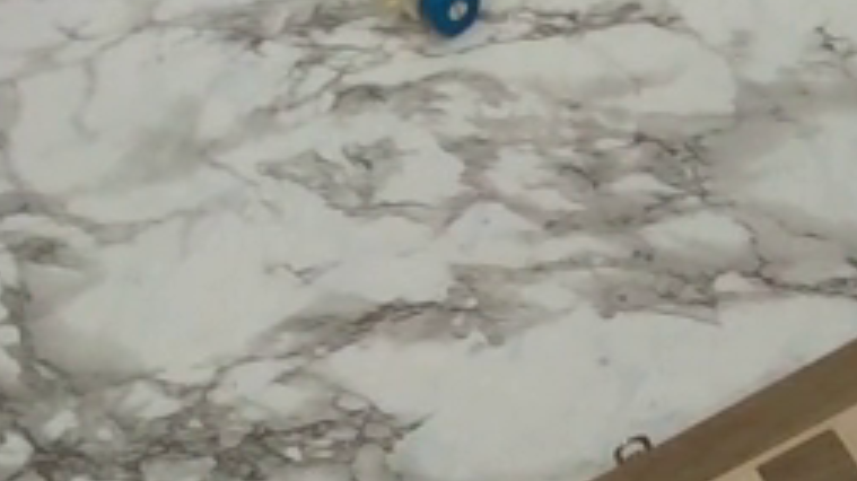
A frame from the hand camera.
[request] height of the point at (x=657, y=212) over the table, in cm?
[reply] 0.0 centimeters
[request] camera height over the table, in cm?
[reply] 45.3 centimeters
